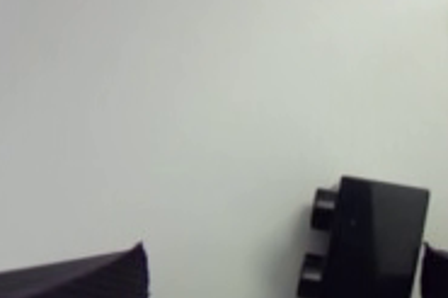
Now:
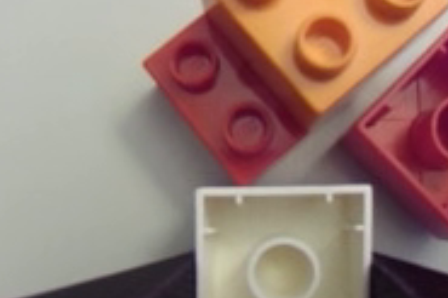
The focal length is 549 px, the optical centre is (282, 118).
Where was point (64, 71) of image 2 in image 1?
hidden
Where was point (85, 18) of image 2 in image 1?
hidden
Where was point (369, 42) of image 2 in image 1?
out of view
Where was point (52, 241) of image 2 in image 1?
out of view
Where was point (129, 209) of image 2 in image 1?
out of view
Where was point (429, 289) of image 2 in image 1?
on the gripper
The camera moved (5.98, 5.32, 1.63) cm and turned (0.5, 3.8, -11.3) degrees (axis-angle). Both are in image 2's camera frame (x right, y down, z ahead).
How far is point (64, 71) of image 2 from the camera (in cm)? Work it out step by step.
In image 1: hidden, so can't triangulate
Depth by eye ≈ 12.2 cm
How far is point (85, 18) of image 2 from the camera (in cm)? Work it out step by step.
In image 1: hidden, so can't triangulate
Depth by eye ≈ 12.4 cm
